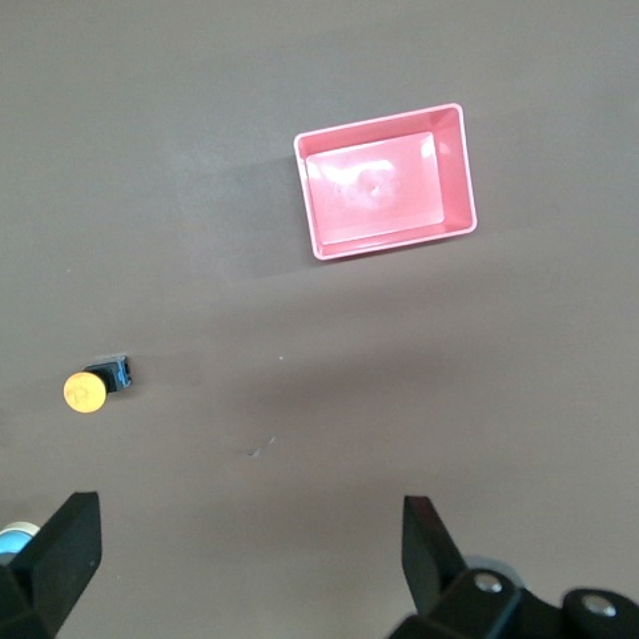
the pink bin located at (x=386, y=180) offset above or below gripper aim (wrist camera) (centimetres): up by 15.8
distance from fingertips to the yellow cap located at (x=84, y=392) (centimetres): 35.5
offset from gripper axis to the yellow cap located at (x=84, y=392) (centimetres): left by 17.5; down by 4.0
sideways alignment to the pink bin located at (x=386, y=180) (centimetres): right by 10.9
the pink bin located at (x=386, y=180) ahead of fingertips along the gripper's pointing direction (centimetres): 36.3
